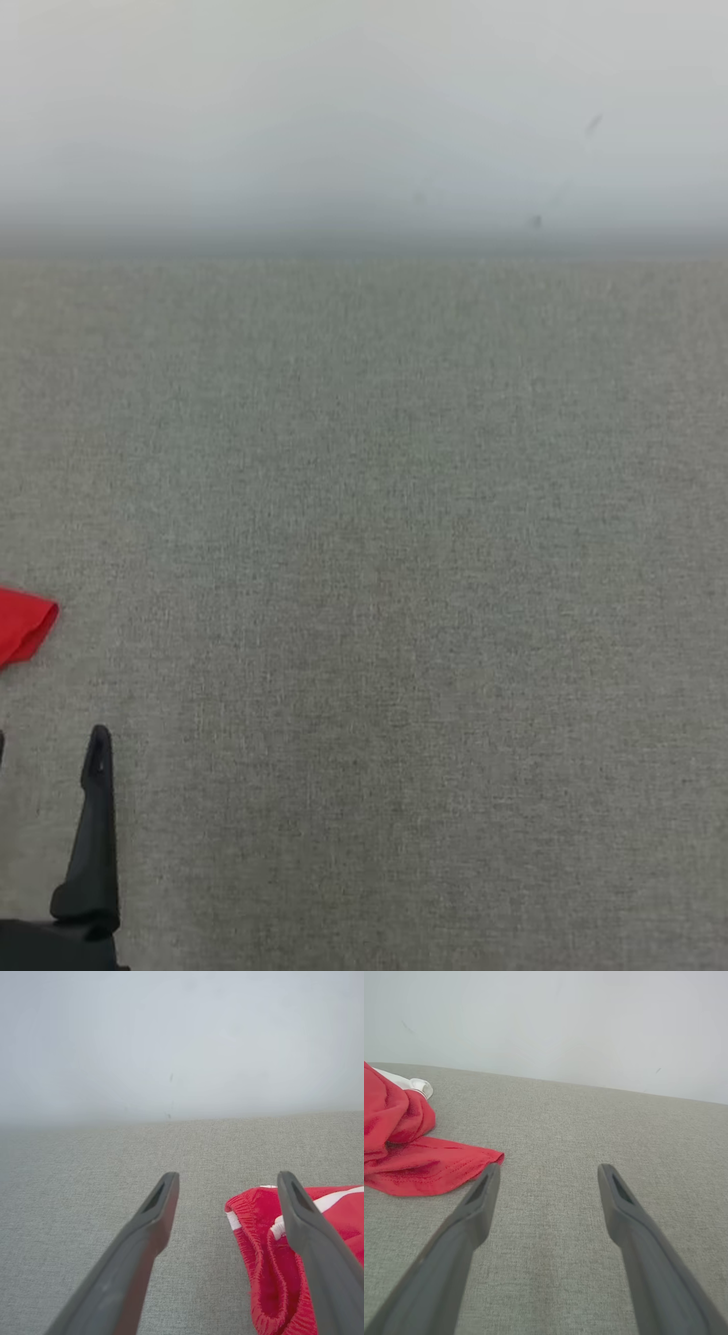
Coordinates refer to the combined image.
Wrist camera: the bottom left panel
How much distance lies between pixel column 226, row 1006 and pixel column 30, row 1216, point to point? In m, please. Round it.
~0.38 metres
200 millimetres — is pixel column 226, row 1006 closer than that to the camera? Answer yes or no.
no
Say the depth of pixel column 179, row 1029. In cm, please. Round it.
It's about 42 centimetres away.
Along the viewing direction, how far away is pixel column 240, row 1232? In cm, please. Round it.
Maybe 21 centimetres.
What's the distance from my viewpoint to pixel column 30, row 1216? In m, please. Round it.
0.30 metres from the camera.
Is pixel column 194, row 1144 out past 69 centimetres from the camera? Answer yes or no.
no
